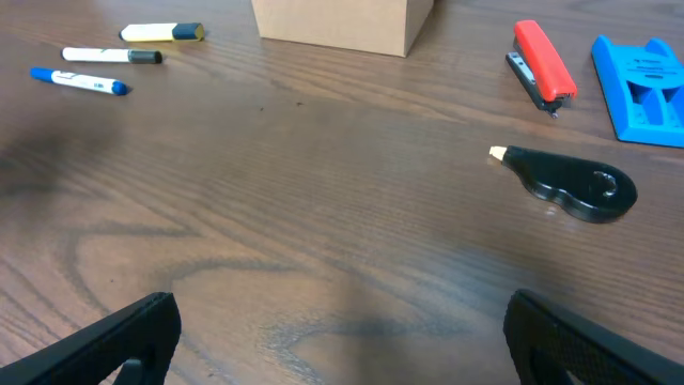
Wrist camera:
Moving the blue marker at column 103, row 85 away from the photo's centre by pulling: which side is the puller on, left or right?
left
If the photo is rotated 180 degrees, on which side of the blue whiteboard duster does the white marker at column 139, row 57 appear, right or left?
right
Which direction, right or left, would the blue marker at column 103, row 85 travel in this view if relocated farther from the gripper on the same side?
left
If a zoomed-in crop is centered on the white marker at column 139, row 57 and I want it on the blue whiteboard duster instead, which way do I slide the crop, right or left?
right
